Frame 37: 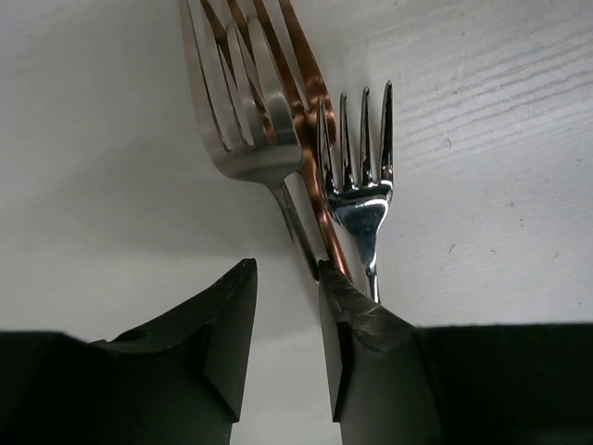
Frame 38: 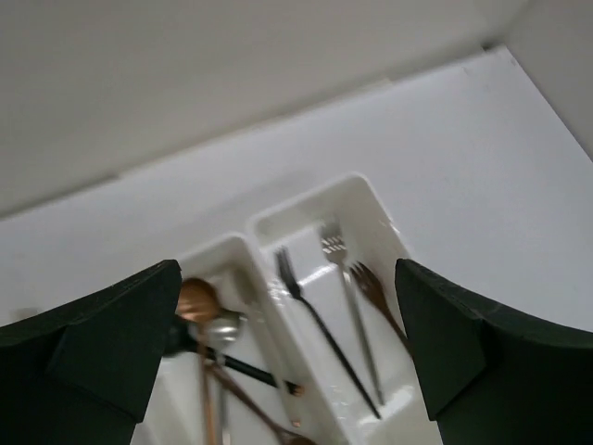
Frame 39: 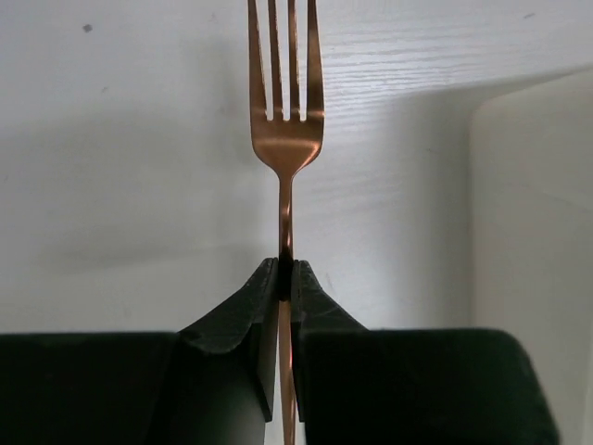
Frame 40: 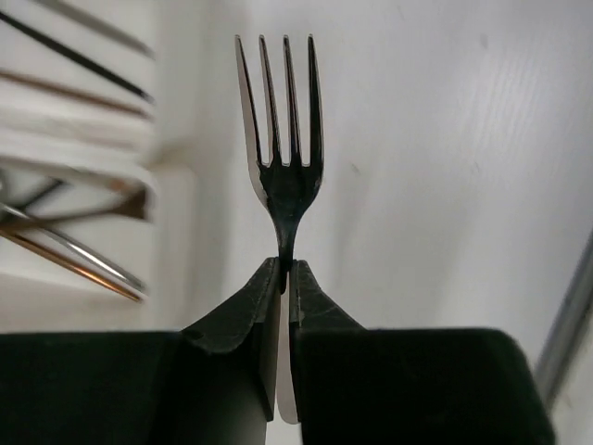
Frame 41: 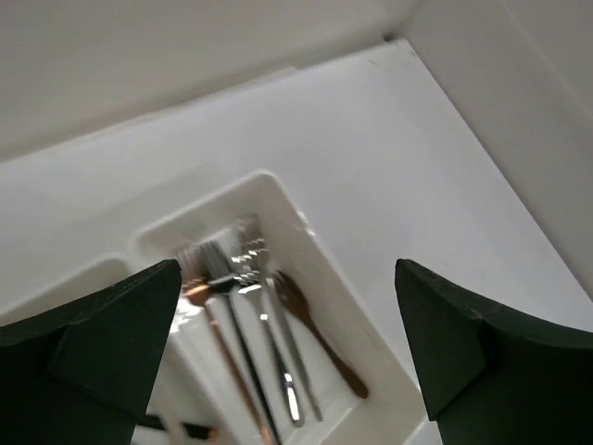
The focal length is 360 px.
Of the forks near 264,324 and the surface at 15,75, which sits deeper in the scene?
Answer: The forks near 264,324.
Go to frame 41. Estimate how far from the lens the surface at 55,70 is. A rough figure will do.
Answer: 28 cm.
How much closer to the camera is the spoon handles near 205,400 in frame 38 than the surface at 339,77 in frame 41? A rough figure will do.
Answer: 17 cm.
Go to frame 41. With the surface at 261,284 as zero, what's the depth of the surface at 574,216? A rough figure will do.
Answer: 18 cm.
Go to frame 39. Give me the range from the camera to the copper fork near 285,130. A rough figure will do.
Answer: 14 cm.
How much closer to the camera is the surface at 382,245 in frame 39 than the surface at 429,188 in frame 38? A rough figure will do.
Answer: 31 cm.
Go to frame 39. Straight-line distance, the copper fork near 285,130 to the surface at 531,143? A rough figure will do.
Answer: 13 cm.
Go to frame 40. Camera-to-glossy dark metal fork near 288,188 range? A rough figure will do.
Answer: 14 cm.
